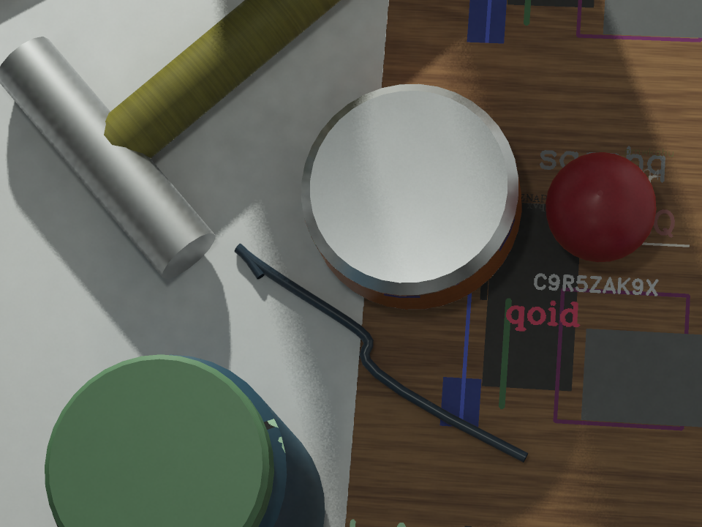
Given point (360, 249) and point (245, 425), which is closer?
point (245, 425)

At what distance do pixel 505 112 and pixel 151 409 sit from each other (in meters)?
0.23

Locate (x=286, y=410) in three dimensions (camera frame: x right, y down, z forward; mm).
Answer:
(-26, 58, 913)

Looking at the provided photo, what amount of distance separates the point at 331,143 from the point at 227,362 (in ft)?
0.32

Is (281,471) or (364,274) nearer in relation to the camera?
(281,471)

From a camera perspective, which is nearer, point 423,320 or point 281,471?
point 281,471

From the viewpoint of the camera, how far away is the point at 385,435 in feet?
2.98

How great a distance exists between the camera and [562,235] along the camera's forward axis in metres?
0.89

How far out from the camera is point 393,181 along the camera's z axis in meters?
0.89

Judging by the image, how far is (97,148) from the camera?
91.8 centimetres

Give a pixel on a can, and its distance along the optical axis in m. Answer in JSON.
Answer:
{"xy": [412, 196], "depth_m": 0.890}

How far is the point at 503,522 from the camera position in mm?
894

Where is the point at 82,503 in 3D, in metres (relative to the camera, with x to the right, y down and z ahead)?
(-0.091, 0.081, 0.780)

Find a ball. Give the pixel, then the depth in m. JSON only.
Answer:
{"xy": [600, 207], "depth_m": 0.874}

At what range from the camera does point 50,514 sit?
91.4 centimetres

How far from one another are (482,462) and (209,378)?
0.16 meters

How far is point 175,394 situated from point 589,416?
0.629 ft

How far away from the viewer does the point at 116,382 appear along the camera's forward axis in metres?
0.79

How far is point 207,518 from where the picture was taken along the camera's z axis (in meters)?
0.77
